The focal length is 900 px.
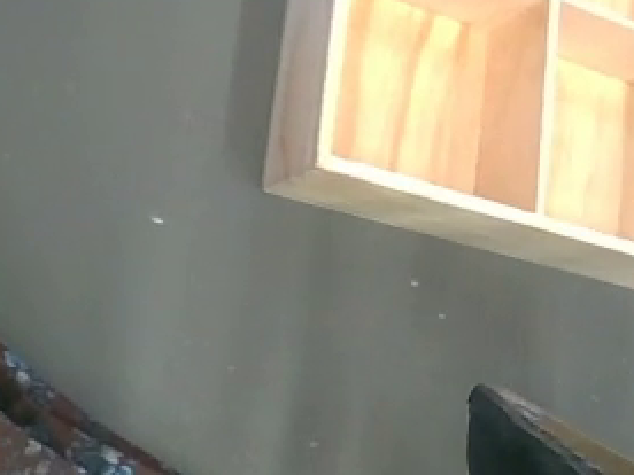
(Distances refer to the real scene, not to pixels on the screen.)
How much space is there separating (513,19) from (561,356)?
0.559 feet

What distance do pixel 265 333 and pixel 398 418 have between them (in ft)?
0.25

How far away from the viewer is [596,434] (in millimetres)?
474

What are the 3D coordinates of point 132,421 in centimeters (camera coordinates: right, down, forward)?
(-7.6, 7.5, 35.8)

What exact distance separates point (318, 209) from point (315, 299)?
0.136 ft

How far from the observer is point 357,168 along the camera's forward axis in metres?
0.37

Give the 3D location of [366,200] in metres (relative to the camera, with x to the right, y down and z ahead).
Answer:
(0.020, -0.016, 0.401)

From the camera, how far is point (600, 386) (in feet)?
1.58

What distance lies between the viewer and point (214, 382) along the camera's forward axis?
1.241 feet

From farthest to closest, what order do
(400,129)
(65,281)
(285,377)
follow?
(400,129), (285,377), (65,281)

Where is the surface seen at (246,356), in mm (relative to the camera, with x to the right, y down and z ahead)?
(-31, 52, 388)

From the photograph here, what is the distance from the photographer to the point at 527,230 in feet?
1.37

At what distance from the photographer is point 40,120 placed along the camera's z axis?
36.1cm

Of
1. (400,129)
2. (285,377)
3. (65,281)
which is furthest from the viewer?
(400,129)

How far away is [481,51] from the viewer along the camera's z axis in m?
0.47

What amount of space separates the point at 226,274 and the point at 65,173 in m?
0.08

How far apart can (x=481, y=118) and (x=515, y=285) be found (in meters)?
0.09

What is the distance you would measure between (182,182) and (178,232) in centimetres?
2.2

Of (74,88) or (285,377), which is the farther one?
(285,377)

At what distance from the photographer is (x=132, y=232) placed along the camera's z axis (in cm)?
37.2

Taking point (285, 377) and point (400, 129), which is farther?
point (400, 129)

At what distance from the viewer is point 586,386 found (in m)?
0.48
